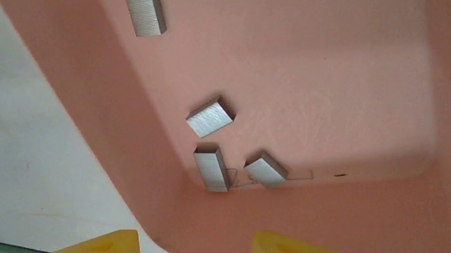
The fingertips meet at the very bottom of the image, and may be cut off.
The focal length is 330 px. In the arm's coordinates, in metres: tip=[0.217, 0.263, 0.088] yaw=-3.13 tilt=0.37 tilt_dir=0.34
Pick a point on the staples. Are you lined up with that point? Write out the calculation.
Staples: pixel (210, 117)
Going straight down, the gripper lands at: (249, 119)
Error right in the image ≈ -0.018 m
Error up in the image ≈ -0.001 m
Image right, in the arm's axes = (cos(yaw), sin(yaw)) = (cos(-3.13), sin(-3.13)) = (-1.000, -0.012)
Image up, in the arm's axes = (-sin(yaw), cos(yaw)) = (0.012, -1.000)
Move = error right × image right + error up × image up = -0.018 × (-1.000, -0.012) + (-0.001) × (0.012, -1.000) = (0.018, 0.001) m
New position = tip + move = (0.217, 0.263) + (0.018, 0.001) = (0.235, 0.264) m
Distance to move = √(0.018² + 0.001²) = 0.018 m
Lined up (within 0.02 m)? 0.018 < 0.02, so yes
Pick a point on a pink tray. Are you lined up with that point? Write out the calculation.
Pink tray: pixel (318, 52)
Going straight down, the gripper lands at: (249, 119)
Error right in the image ≈ 0.023 m
Error up in the image ≈ 0.036 m
Image right, in the arm's axes = (cos(yaw), sin(yaw)) = (cos(-3.13), sin(-3.13)) = (-1.000, -0.012)
Image up, in the arm's axes = (-sin(yaw), cos(yaw)) = (0.012, -1.000)
Move = error right × image right + error up × image up = 0.023 × (-1.000, -0.012) + 0.036 × (0.012, -1.000) = (-0.023, -0.036) m
New position = tip + move = (0.217, 0.263) + (-0.023, -0.036) = (0.194, 0.227) m
Distance to move = √((-0.023)² + (-0.036)²) = 0.043 m
Lined up (within 0.02 m)? 0.043 ≥ 0.02, so no
